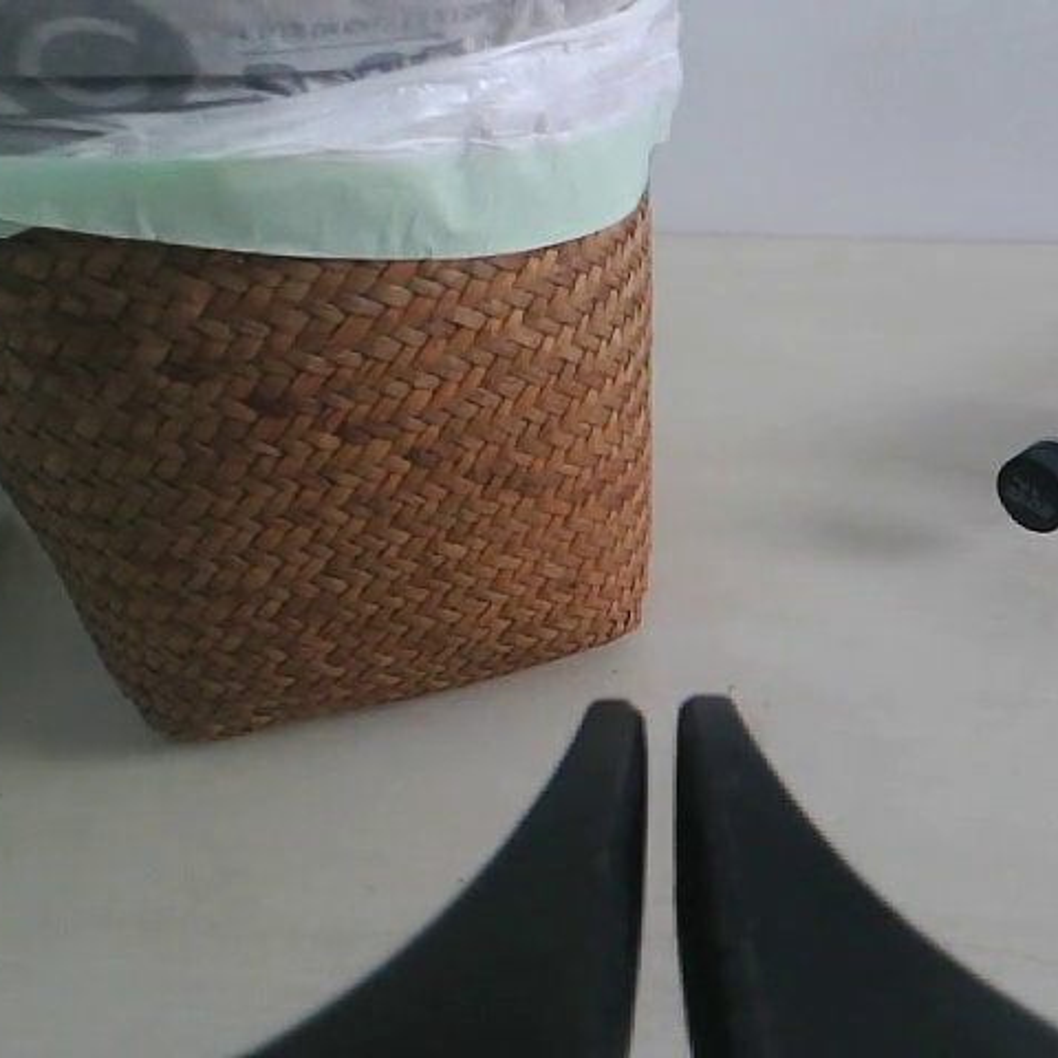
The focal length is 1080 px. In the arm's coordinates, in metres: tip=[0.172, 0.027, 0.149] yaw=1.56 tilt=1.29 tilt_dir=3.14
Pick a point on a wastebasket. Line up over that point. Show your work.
Wastebasket: pixel (342, 463)
Where the gripper would land: below the image
Error right in the image ~ -0.084 m
Error up in the image ~ 0.147 m
Image right, in the arm's axes = (cos(yaw), sin(yaw)) = (cos(1.56), sin(1.56)) = (0.011, 1.000)
Image up, in the arm's axes = (-sin(yaw), cos(yaw)) = (-1.000, 0.011)
Move = error right * image right + error up * image up = -0.084 * (0.011, 1.000) + 0.147 * (-1.000, 0.011) = (-0.148, -0.082) m
Target = tip + move = (0.172, 0.027) + (-0.148, -0.082) = (0.024, -0.055) m
Length of the move = sqrt((-0.148)**2 + (-0.082)**2) = 0.169 m
Already lined up (within 0.02 m)? 0.169 >= 0.02, so no
